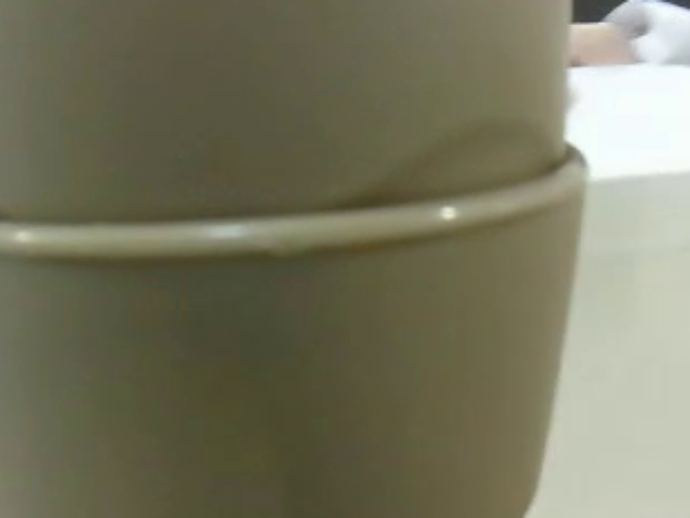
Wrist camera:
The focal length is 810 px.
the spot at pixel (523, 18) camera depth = 6.4cm
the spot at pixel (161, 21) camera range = 5.3cm
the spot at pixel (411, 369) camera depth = 6.5cm
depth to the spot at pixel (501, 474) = 7.7cm
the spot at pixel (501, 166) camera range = 6.6cm
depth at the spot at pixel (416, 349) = 6.4cm
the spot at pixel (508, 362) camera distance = 7.2cm
